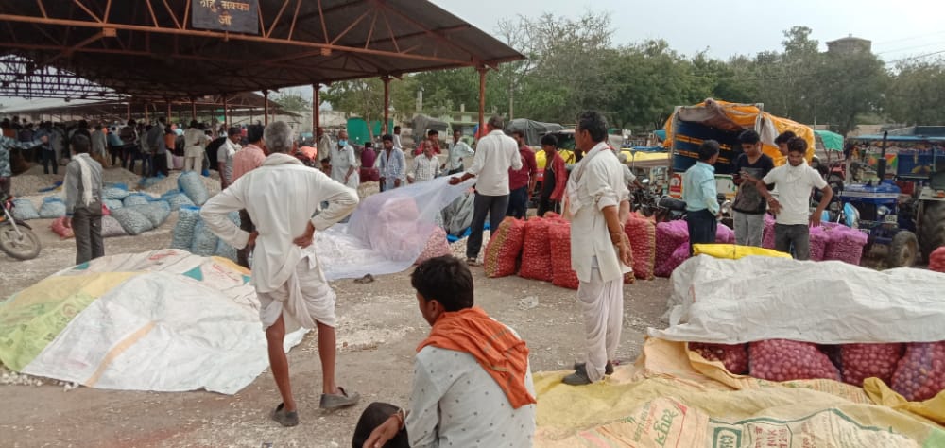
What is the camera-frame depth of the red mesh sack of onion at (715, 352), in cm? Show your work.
Opposite edges: (688, 346), (748, 348)
True size across the view ≈ 37.8 cm
Apparent size = √((748 − 688)² + (348 − 346)²) = 60 px
Focal length ≈ 610 px
Distance from the camera = focal length × true size / apparent size = 610 × 37.8 / 60 = 384.3 cm
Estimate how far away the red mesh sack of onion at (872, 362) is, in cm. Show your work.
Opposite edges: (839, 355), (903, 355)
True size across the view ≈ 36.6 cm
Apparent size = 903 − 839 = 64 px
Distance from the camera = focal length × true size / apparent size = 610 × 36.6 / 64 = 348.8 cm
